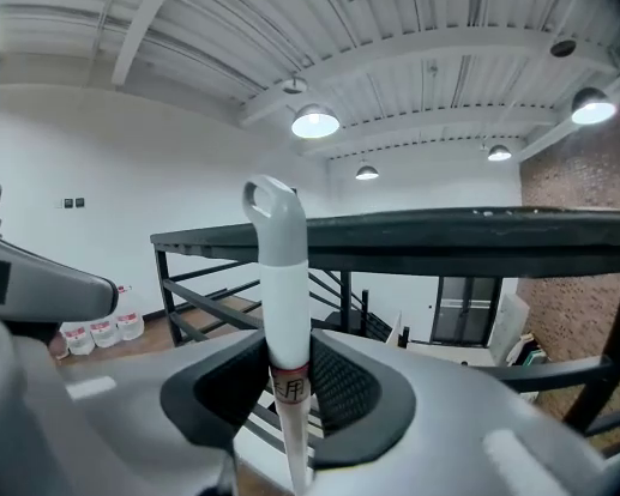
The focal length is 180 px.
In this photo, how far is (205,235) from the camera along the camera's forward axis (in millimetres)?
400

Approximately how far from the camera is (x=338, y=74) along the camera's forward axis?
160.8 centimetres

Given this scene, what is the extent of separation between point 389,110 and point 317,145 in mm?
1739

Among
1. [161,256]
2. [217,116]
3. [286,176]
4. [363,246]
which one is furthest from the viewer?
[286,176]

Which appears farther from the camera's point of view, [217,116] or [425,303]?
[425,303]

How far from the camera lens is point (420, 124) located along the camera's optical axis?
2.827 metres

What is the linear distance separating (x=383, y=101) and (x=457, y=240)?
369.8 cm

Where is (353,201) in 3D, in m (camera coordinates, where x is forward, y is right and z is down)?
(5.455, 1.342, -1.416)

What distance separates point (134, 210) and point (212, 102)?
6.219ft

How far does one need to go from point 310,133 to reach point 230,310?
6.780 ft

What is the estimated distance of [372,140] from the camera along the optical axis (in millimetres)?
4299

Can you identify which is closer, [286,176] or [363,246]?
[363,246]

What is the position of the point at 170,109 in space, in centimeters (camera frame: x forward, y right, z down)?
(151.2, -168.6, -171.6)

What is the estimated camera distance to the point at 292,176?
3.762 meters

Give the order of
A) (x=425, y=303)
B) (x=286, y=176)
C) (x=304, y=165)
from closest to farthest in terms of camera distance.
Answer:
(x=286, y=176) → (x=304, y=165) → (x=425, y=303)

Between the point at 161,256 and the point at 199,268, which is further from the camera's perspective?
the point at 199,268

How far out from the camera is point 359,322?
4.552m

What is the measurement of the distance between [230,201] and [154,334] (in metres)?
1.989

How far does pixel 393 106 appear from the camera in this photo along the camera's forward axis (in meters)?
2.681

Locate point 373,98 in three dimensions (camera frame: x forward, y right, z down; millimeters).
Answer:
(2506, 1142, -2535)

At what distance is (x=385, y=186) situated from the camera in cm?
495.5

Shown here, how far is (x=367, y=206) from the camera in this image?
5.274 meters

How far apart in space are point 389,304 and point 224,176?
547.9cm
